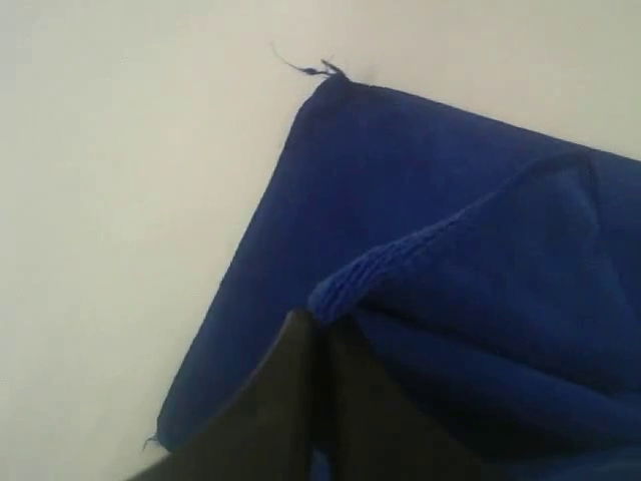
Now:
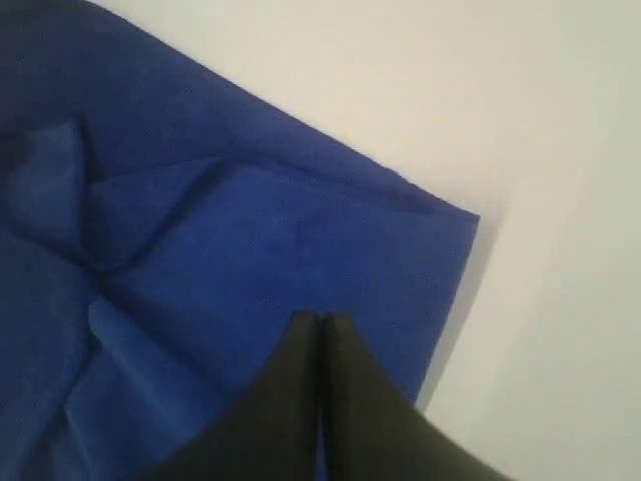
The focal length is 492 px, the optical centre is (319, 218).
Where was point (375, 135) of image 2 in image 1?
out of view
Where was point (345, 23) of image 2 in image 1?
out of view
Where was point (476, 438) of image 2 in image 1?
out of view
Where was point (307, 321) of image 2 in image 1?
on the gripper
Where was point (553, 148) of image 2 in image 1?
out of view
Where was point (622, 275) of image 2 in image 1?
out of view
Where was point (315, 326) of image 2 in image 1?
on the gripper
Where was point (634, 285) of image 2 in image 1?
out of view
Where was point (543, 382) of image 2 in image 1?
out of view
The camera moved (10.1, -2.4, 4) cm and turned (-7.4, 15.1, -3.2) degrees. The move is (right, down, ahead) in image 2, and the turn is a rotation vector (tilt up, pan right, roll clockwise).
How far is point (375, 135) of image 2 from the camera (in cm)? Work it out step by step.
Match in image 1: out of view, so can't triangulate
Estimated depth ~ 26.4 cm
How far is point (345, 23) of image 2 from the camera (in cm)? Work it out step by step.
Match in image 1: out of view, so can't triangulate
Estimated depth ~ 27.6 cm
